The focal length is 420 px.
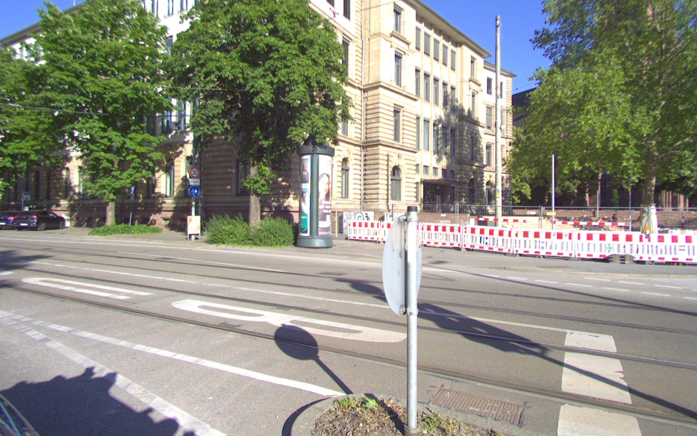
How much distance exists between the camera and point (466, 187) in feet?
146

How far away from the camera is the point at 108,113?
25443mm

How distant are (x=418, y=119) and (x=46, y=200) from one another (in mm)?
37078

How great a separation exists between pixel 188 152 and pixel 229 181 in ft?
16.5

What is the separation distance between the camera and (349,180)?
107 feet

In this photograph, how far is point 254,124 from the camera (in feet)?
61.1

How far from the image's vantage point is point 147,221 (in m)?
32.8

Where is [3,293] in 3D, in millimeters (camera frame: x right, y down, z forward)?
(-6231, 1332, 7474)

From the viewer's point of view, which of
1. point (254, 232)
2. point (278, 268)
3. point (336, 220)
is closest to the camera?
point (278, 268)

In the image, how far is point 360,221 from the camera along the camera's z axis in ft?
86.0

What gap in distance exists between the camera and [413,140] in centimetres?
3619

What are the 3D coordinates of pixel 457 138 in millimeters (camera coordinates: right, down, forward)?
(11401, -8130, 43906)

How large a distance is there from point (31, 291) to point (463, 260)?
1206 centimetres

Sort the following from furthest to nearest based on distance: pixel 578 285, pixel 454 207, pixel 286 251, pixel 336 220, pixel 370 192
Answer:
pixel 454 207, pixel 370 192, pixel 336 220, pixel 286 251, pixel 578 285

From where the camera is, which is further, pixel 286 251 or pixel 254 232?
pixel 254 232

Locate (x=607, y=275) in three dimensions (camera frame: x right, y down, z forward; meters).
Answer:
(6.82, 1.47, 11.30)

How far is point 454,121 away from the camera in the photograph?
144 ft

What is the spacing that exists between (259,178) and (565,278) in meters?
13.4

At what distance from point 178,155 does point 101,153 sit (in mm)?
7063

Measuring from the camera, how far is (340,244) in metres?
20.6

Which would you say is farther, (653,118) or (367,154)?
(367,154)

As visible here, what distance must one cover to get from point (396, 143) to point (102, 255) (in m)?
24.8

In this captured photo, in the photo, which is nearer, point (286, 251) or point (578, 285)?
point (578, 285)
